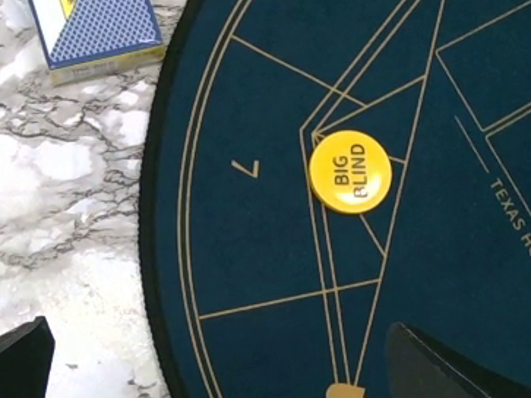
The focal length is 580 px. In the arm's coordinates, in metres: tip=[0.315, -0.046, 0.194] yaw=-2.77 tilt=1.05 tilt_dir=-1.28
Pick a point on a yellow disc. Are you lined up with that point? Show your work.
Yellow disc: pixel (350, 169)
Going straight down, the gripper lands at: (186, 350)
Error right in the picture ≈ 0.094 m
Error up in the picture ≈ 0.107 m
Picture right, in the arm's axes = (cos(yaw), sin(yaw)) = (cos(-2.77), sin(-2.77)) = (-0.932, -0.363)
Picture up, in the arm's axes = (-sin(yaw), cos(yaw)) = (0.363, -0.932)
Move = error right * picture right + error up * picture up = 0.094 * (-0.932, -0.363) + 0.107 * (0.363, -0.932) = (-0.049, -0.134) m
Goal = tip + move = (0.315, -0.046) + (-0.049, -0.134) = (0.266, -0.180) m
Length of the move = sqrt((-0.049)^2 + (-0.134)^2) = 0.143 m
Lined up (within 0.02 m)? 0.143 >= 0.02, so no
